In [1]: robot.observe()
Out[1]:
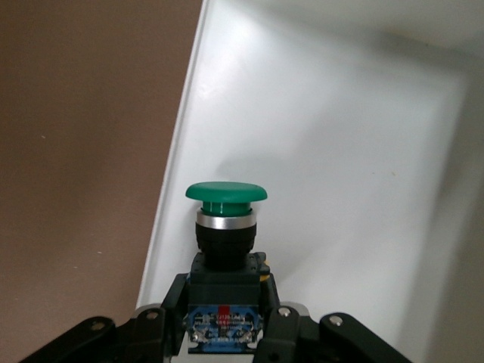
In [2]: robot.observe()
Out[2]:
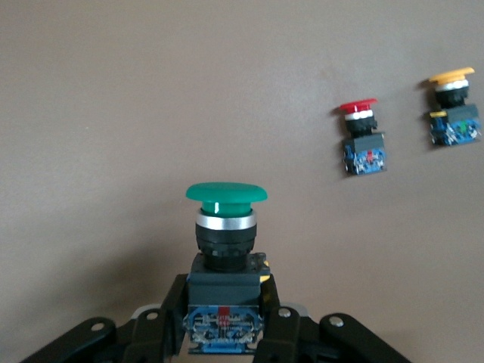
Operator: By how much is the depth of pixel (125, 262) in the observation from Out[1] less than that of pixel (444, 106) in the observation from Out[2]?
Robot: 2.2 in
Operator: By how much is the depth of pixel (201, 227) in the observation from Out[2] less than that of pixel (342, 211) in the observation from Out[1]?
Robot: 1.6 in
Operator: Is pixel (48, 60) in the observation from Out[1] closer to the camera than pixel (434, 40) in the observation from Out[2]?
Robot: Yes
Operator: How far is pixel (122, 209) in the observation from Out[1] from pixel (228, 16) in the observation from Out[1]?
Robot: About 7.0 in
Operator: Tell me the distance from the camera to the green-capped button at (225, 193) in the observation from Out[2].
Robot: About 5.2 in
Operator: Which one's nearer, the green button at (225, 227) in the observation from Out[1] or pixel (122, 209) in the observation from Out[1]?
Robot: The green button at (225, 227) in the observation from Out[1]
